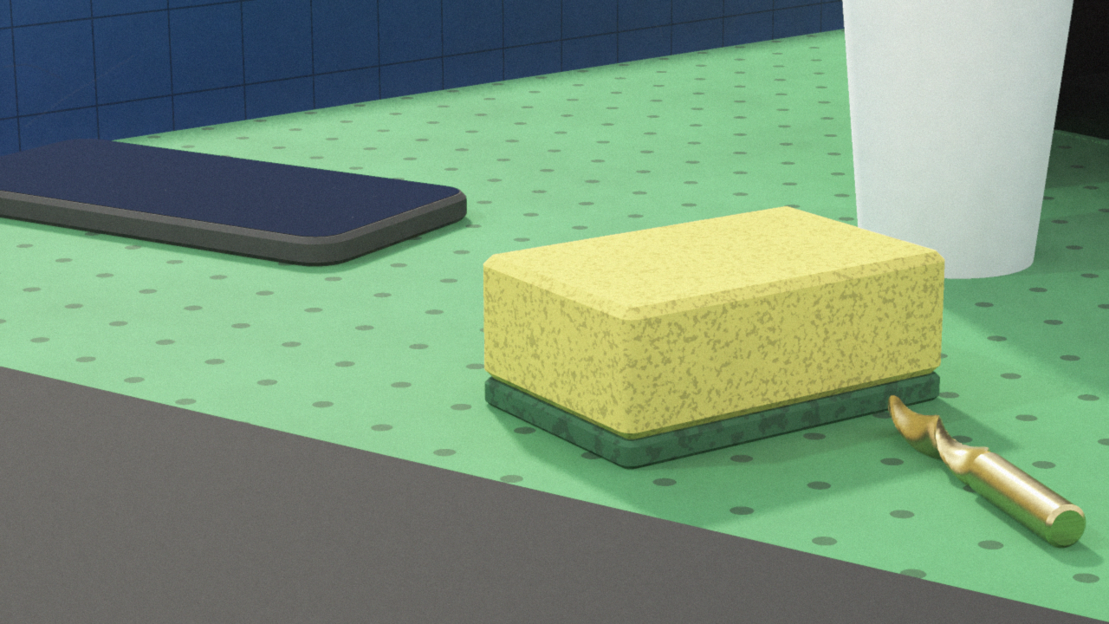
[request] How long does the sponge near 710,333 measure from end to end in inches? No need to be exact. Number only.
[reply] 4
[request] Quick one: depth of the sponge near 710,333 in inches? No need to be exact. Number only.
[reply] 19
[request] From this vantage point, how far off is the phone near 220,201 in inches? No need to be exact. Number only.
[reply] 27
